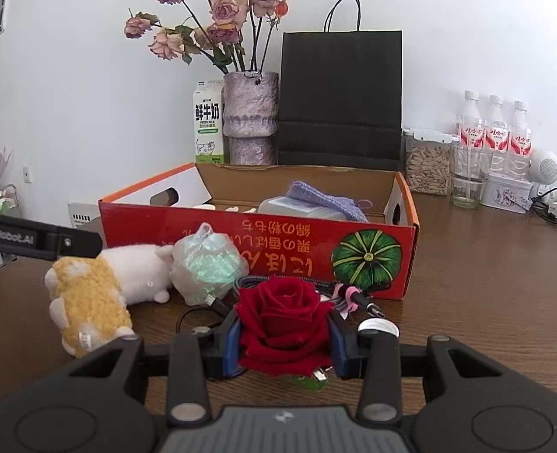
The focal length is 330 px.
<question>Need depth of the point at (430, 263) from the camera. (Unit: millimetres)</question>
<answer>331</answer>
<question>At what distance from the camera does the red cardboard box seen at (285, 237) appear, in millimetres?</question>
<answer>271</answer>
<question>Work out which of the point at (488, 304) and the point at (481, 237) is closer to the camera.</question>
<answer>point at (488, 304)</answer>
<question>Which of the point at (41, 359) and the point at (208, 359) is the camera farther from?</question>
<answer>point at (41, 359)</answer>
<question>How far is the point at (211, 213) from where the picture was taken, in millimetres?</question>
<answer>281</answer>
